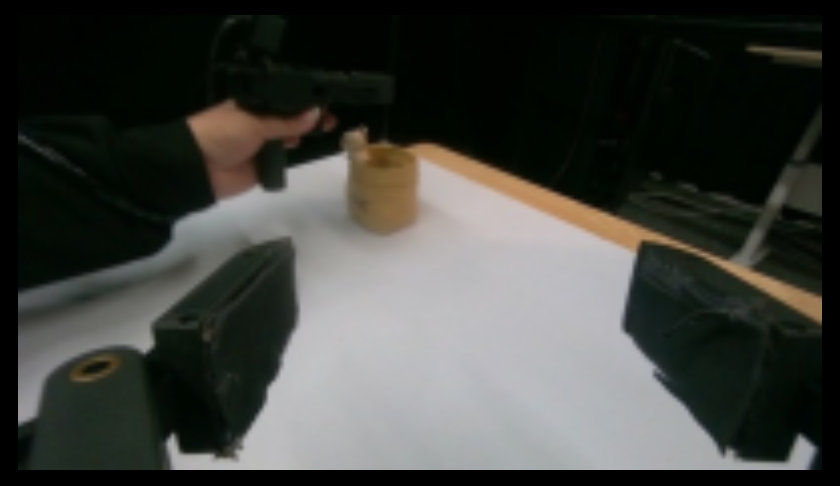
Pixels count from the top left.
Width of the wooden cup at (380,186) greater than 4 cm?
yes
